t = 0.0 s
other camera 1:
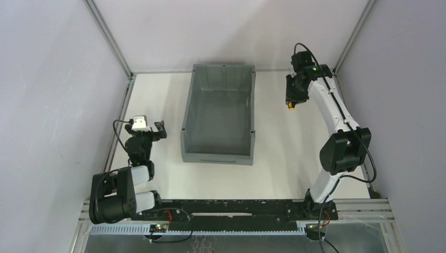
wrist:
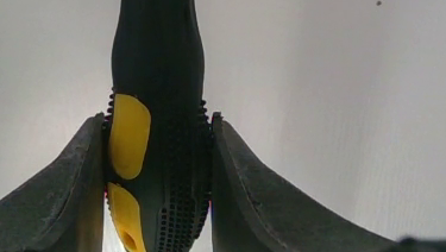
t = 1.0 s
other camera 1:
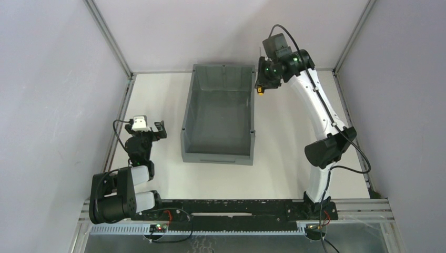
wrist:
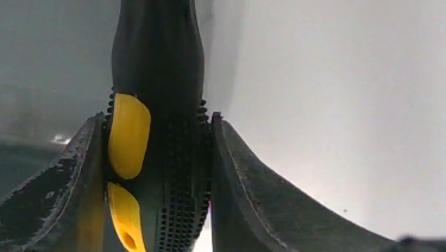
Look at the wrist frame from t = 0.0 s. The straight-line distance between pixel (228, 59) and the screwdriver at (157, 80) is 21.3 cm.
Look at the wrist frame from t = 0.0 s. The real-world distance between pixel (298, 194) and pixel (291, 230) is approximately 1.7 cm.
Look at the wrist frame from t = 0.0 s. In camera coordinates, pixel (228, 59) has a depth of 32.5 cm.
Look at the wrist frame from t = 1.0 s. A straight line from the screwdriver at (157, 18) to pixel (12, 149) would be 40.9 cm long.
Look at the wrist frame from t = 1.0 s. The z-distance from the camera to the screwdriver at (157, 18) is 10.9 cm.
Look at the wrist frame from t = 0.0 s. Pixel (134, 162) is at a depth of 12.6 cm.
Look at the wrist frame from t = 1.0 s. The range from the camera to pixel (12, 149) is 47.0 cm.
